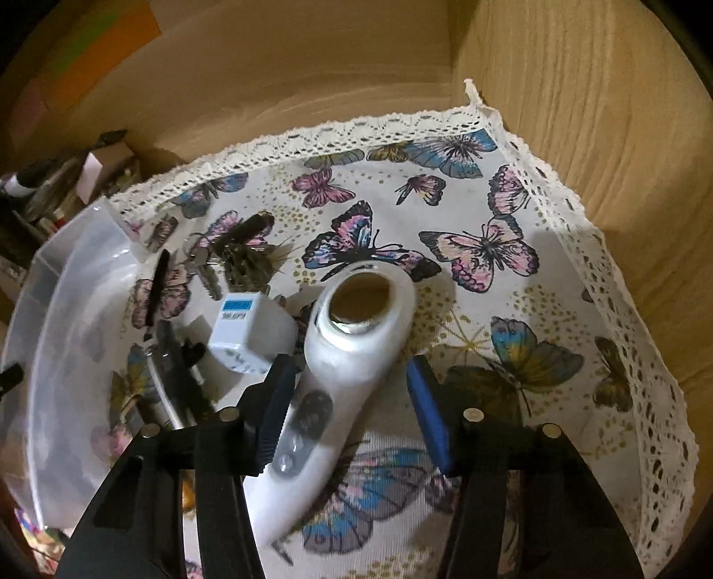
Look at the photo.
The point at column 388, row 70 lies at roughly 235 mm from the camera.
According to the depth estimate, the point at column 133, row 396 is 138 mm from the camera.
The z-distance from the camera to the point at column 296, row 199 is 206 mm.
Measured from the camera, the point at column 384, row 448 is 108 mm away.
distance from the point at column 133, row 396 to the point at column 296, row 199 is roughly 195 mm
